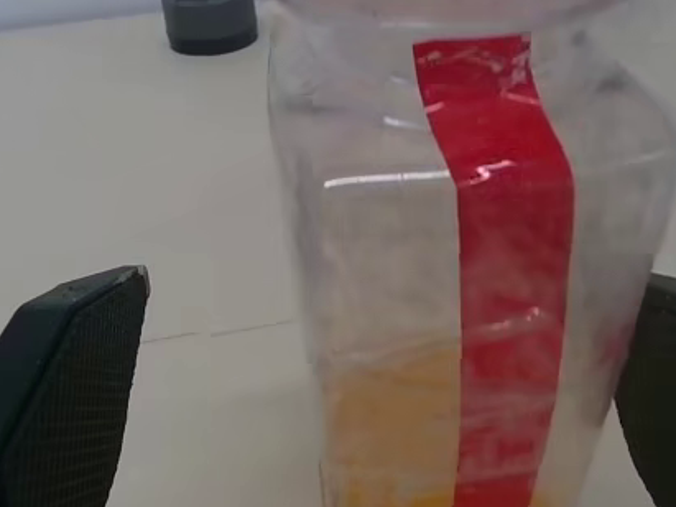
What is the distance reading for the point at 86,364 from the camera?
0.07 meters

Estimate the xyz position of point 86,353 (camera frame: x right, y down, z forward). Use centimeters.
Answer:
(-3.0, 1.2, 7.5)

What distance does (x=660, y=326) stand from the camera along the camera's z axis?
0.08 metres

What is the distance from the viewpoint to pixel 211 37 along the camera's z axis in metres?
0.41

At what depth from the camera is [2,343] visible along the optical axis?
0.07 metres

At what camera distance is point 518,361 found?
0.255 feet

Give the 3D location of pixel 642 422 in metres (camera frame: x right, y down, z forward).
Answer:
(0.038, 0.021, 0.082)

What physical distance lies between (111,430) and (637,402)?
0.218 feet

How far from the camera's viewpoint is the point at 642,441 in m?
0.08

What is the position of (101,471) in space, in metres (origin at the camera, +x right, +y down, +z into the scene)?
(-0.029, 0.027, 0.078)

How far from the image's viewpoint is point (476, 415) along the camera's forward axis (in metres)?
0.08

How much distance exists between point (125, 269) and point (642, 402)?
0.07m

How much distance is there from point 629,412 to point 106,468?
0.215 feet

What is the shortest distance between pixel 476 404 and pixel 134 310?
50mm

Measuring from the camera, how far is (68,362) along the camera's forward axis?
0.07m

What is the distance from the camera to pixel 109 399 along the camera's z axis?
82mm
